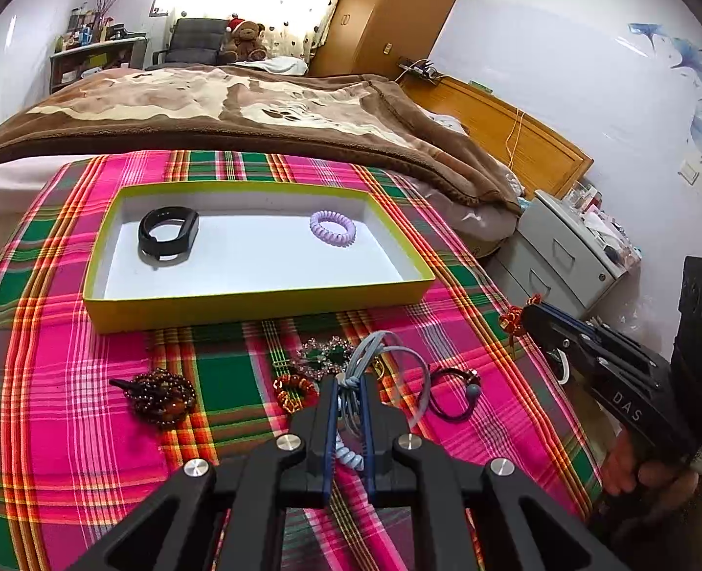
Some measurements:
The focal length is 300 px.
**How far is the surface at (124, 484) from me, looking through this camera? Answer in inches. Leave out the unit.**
4

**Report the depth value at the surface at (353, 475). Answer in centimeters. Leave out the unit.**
15

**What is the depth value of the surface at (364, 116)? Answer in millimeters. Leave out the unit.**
1209

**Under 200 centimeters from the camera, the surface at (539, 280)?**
Yes

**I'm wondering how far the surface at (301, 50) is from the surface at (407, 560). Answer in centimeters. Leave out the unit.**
287

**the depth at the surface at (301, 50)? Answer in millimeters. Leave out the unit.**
1954

